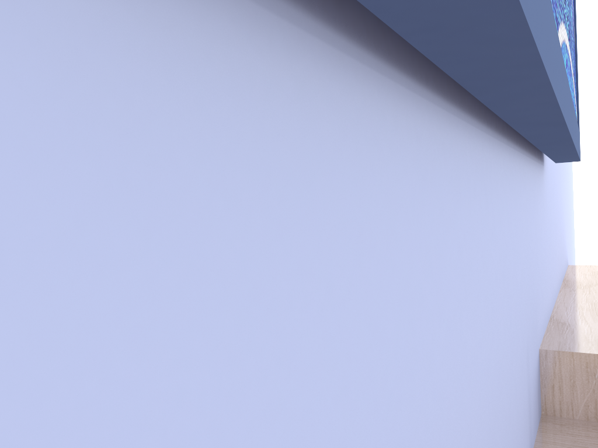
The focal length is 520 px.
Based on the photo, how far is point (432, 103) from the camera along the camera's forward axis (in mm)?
353

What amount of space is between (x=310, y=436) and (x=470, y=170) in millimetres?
330

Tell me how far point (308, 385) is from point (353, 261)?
61 mm

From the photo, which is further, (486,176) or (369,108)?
(486,176)

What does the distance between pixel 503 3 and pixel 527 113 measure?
283 millimetres

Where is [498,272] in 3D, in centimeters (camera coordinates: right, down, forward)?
(22, 5, 58)

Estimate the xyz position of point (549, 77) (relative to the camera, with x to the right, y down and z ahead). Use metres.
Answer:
(0.15, -0.09, 0.32)

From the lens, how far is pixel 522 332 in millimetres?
751

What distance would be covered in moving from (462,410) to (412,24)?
313mm

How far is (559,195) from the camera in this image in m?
1.67

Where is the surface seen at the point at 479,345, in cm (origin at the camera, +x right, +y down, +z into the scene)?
(16, 11, 47)

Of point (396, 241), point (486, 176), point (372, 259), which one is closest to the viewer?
point (372, 259)

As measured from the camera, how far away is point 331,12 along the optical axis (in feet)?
0.72

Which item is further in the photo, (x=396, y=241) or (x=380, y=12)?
(x=396, y=241)

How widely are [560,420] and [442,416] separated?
2.35 ft

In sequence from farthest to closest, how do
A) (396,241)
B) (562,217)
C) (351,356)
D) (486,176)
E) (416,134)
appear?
(562,217) > (486,176) > (416,134) > (396,241) > (351,356)

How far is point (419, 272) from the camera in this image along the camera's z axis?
0.32 metres

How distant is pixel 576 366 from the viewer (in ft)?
3.04

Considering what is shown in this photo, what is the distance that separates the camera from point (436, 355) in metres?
0.35

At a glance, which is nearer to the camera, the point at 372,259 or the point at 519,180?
the point at 372,259

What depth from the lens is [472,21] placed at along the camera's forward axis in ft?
0.69

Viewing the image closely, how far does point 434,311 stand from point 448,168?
0.36ft

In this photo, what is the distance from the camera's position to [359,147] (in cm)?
24
